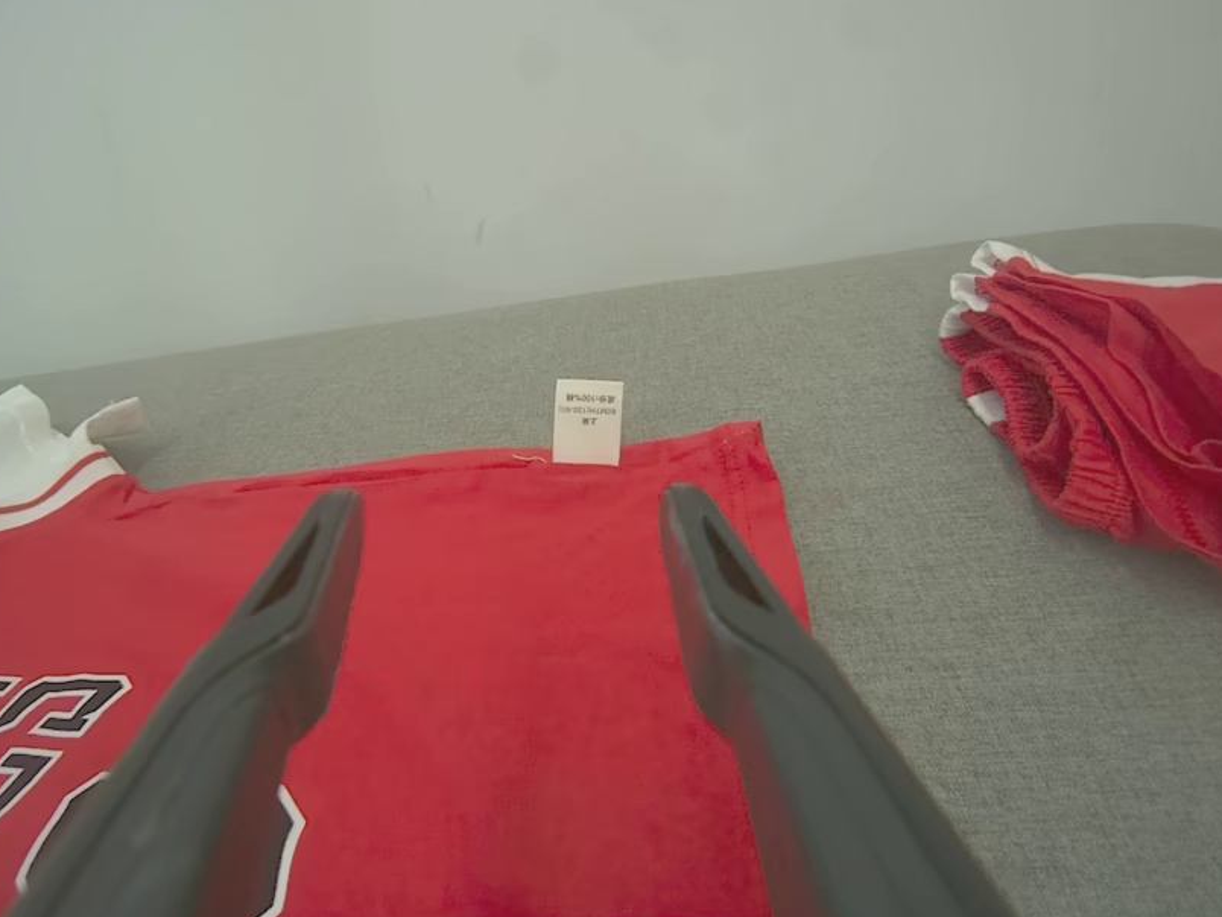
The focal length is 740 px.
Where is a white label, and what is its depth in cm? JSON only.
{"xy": [587, 435], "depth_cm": 28.2}
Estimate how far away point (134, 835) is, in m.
0.061
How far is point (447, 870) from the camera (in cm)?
18.8
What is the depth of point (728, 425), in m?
0.278
